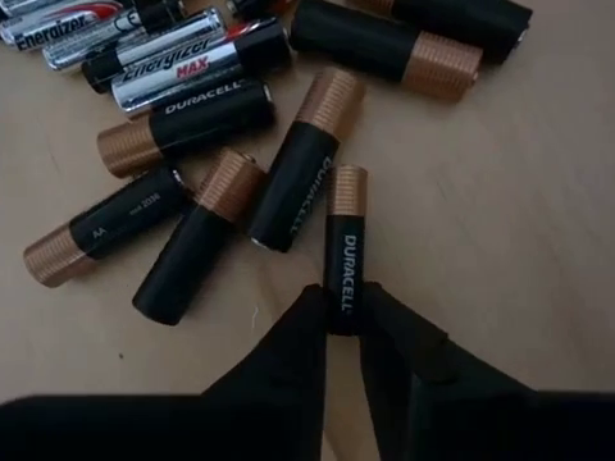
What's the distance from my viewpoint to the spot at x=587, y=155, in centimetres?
10.8 centimetres.
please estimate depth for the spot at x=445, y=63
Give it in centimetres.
Roughly 10.4 centimetres from the viewpoint.
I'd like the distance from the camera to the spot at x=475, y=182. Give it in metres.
0.110 metres or so.
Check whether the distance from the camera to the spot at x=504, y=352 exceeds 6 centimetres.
yep
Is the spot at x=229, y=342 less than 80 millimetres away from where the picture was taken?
nope
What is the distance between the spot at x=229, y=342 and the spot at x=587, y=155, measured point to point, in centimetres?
Looks like 10.6 centimetres.
